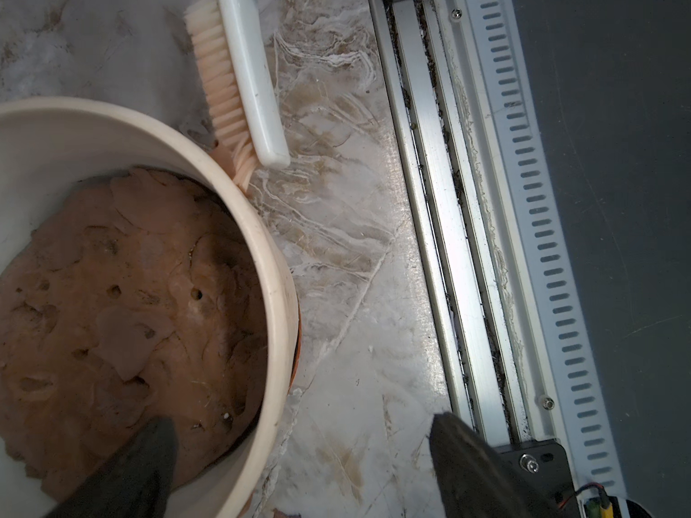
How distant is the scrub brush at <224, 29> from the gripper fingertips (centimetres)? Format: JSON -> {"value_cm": 16.2}
